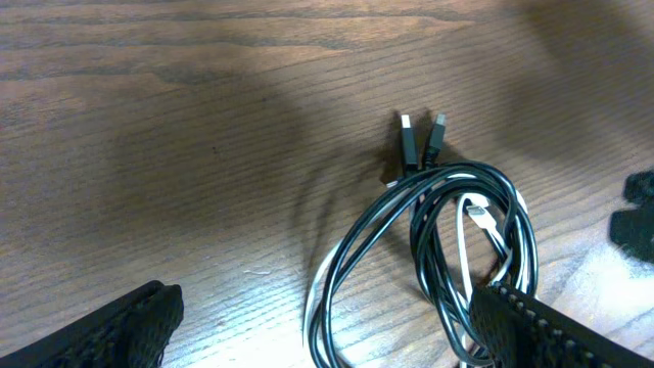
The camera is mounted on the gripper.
### How far is the spot at pixel 501,297 from where the picture was taken? (Unit: cm)
8.3 centimeters

### How far is the spot at pixel 413,191 from where the picture was taken? (Unit: cm)
17.1 centimeters

### How far is the spot at pixel 528,132 from where the picture was taken? (Unit: cm)
23.7 centimeters

### How far is the spot at pixel 463,212 from where the picture was taken? (Unit: cm)
21.3 centimeters

### How far is the spot at pixel 19,194 from where the picture was taken? (Unit: cm)
14.6 centimeters

### How far is the spot at pixel 265,123 from where the picture was taken? (Unit: cm)
18.2 centimeters

### distance from camera to the spot at pixel 291,138? (Unit: cm)
18.6 centimeters

### Estimate, in the real 3D scene, the distance from the spot at pixel 528,132 to the spot at pixel 265,123. (Unit: cm)
18.7 centimeters

